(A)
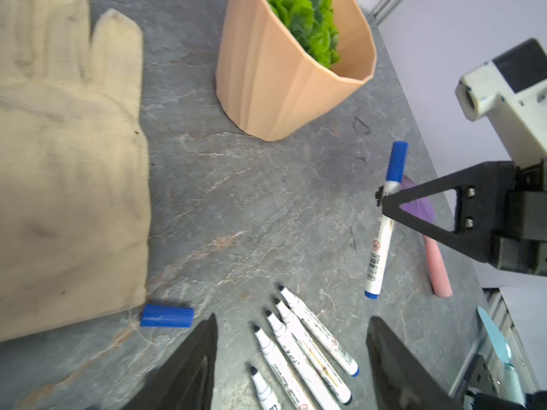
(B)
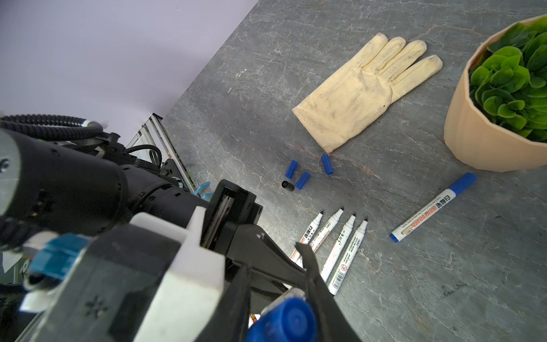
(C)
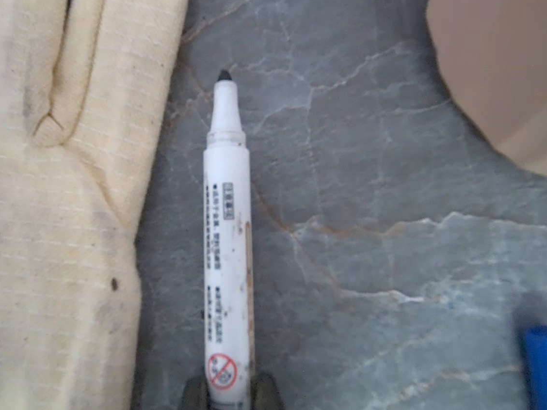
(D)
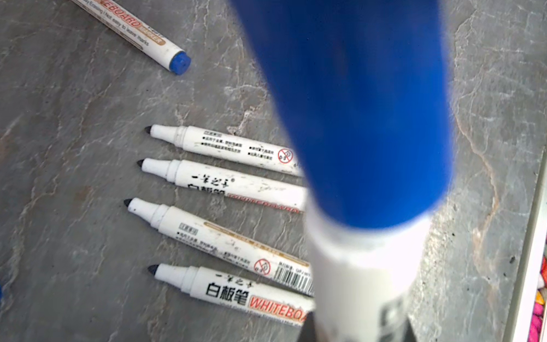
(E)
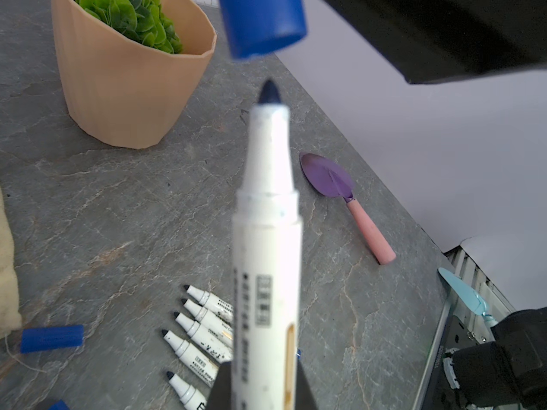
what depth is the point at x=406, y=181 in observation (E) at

The depth of the point at x=406, y=181 in observation (E) is 64.8 centimeters.

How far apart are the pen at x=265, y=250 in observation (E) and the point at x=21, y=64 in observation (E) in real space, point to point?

The distance of the pen at x=265, y=250 in observation (E) from the point at x=21, y=64 in observation (E) is about 38.3 centimeters.

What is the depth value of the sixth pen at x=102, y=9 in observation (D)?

The sixth pen at x=102, y=9 in observation (D) has a depth from the camera of 23.6 centimeters.

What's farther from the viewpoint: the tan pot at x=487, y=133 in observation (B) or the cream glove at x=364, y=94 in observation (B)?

Checking the tan pot at x=487, y=133 in observation (B) against the cream glove at x=364, y=94 in observation (B), the farther from the camera turns out to be the cream glove.

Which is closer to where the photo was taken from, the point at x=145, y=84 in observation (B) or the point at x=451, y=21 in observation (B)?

Of the point at x=145, y=84 in observation (B) and the point at x=451, y=21 in observation (B), the lower depth value goes to the point at x=451, y=21 in observation (B).

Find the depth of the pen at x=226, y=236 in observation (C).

The photo places the pen at x=226, y=236 in observation (C) at a depth of 8.7 centimeters.

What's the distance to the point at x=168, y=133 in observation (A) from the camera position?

The distance from the camera to the point at x=168, y=133 in observation (A) comes out to 22.0 centimeters.

